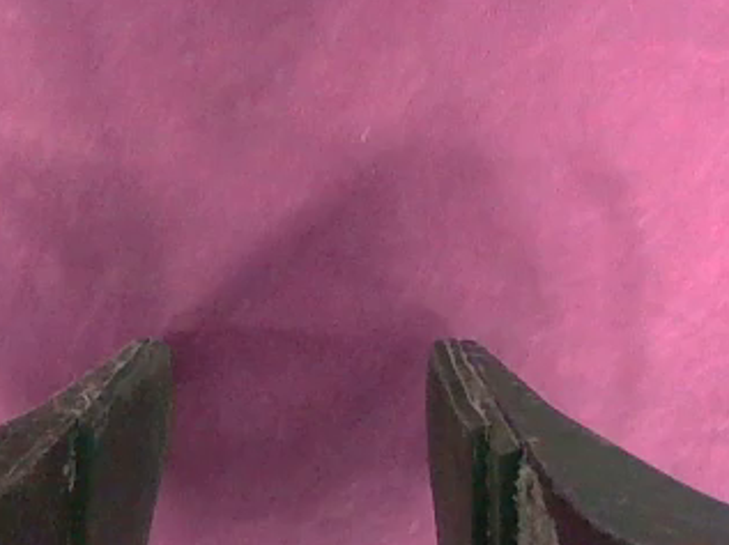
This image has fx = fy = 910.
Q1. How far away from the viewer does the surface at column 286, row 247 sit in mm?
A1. 149 mm

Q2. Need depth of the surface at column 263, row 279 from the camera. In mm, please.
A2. 150 mm

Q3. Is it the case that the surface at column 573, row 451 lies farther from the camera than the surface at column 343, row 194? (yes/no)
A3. no

